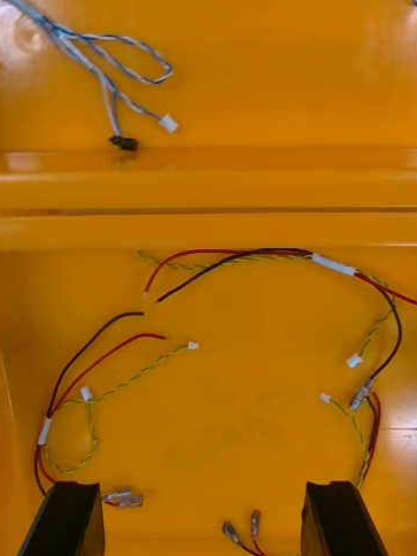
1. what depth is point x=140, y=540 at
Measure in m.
0.329 metres.
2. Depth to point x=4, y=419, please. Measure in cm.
29.0 centimetres.
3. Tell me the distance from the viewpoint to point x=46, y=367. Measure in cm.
28.2 centimetres.
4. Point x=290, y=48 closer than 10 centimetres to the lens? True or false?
False.
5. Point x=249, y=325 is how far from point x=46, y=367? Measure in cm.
12.9 centimetres.
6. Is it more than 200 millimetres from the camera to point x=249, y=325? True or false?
True.
